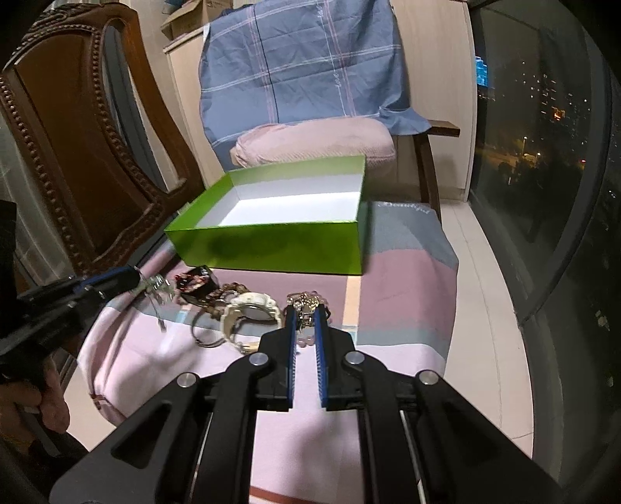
* **the point at (477, 259) depth:** 777 mm
* **depth of the point at (117, 235):** 275 mm
* **viewer distance to the point at (248, 206):** 458 mm
* **range to the point at (358, 335):** 210 mm
* **depth at the point at (223, 279):** 308 mm
